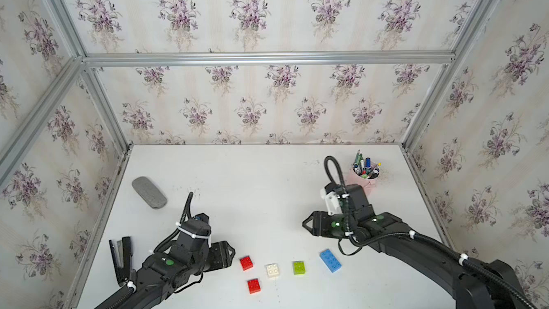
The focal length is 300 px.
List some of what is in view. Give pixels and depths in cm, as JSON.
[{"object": "blue long lego brick", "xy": [333, 263], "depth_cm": 89.5}, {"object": "coloured pens in cup", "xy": [362, 166], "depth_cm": 102.6}]
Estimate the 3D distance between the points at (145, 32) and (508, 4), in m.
1.015
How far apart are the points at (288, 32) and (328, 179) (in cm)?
49.1
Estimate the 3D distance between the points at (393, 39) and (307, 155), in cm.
50.2
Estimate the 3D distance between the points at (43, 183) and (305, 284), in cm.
77.7
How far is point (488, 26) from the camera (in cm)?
86.6
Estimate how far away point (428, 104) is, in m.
1.095
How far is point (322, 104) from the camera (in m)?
1.134
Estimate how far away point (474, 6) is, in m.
0.863
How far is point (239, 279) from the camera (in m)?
0.904
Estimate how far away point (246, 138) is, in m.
1.229
